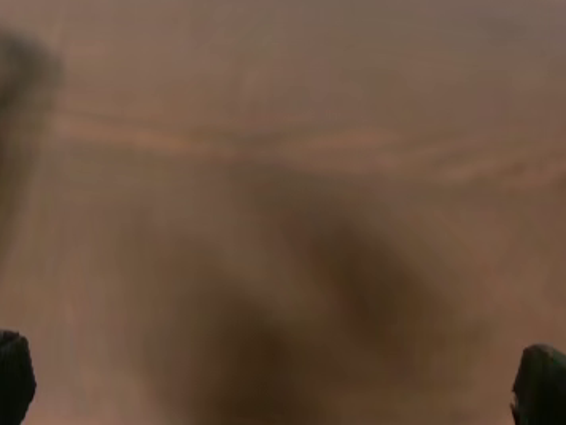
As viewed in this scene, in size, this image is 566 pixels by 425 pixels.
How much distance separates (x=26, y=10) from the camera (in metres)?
0.40

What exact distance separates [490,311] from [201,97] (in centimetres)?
24.5

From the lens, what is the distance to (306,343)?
0.29 meters

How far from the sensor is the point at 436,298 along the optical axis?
0.32 meters

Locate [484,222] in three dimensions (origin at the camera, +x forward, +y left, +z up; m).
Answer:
(0.360, -0.139, -0.006)

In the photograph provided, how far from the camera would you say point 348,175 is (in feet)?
1.19

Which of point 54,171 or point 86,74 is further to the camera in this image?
point 86,74

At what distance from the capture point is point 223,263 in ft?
1.01

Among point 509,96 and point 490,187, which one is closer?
point 490,187

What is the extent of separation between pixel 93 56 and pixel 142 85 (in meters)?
0.05

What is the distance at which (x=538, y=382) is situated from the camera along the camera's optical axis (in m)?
0.09

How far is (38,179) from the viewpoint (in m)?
0.32

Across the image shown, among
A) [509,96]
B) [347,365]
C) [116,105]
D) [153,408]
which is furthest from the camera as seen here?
[509,96]

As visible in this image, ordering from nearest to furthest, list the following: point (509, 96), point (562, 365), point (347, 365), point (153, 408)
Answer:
point (562, 365), point (153, 408), point (347, 365), point (509, 96)

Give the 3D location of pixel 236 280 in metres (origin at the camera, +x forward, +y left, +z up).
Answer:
(0.305, 0.028, -0.040)

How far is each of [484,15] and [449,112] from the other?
15.8cm

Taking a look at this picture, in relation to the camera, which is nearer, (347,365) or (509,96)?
(347,365)

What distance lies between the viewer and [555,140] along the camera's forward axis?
0.42 metres

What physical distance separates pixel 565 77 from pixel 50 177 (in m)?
0.44

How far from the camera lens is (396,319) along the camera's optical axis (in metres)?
0.31

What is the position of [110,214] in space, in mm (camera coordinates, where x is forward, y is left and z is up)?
(315, 106, -1)

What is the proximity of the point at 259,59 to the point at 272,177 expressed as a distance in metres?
0.12

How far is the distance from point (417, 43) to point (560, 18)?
0.597 feet
